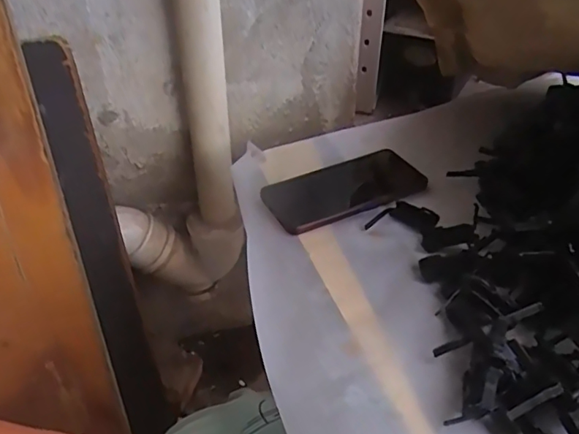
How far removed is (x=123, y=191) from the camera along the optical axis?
726 mm

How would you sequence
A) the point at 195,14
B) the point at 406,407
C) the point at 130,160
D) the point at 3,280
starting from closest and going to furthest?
the point at 406,407 → the point at 195,14 → the point at 3,280 → the point at 130,160

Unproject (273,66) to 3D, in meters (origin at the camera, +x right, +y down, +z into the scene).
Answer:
(-0.021, -0.189, 0.653)

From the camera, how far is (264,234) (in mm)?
494

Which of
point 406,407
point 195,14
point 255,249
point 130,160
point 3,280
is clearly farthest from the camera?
point 130,160

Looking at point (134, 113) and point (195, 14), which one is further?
point (134, 113)

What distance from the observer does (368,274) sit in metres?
0.456

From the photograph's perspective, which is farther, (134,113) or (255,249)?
(134,113)

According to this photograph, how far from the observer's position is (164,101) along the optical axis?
0.651 meters

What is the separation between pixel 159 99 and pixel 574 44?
453 mm

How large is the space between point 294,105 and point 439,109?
0.192 metres

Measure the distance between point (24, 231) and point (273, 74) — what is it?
1.154ft

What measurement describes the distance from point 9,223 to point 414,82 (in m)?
0.569

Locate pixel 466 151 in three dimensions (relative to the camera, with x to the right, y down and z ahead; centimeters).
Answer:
(20.7, -7.7, 61.0)

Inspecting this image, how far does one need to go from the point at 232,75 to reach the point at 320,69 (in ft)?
0.378

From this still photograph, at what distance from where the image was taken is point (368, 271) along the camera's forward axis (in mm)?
460

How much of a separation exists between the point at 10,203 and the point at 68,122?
115 millimetres

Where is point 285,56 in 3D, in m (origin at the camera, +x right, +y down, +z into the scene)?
(-0.005, -0.201, 0.649)

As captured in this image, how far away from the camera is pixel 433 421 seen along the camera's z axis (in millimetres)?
343

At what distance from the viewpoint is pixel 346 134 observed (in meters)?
0.650

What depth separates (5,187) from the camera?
59.1cm

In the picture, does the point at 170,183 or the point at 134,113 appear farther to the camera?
the point at 170,183

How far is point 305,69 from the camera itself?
670 mm
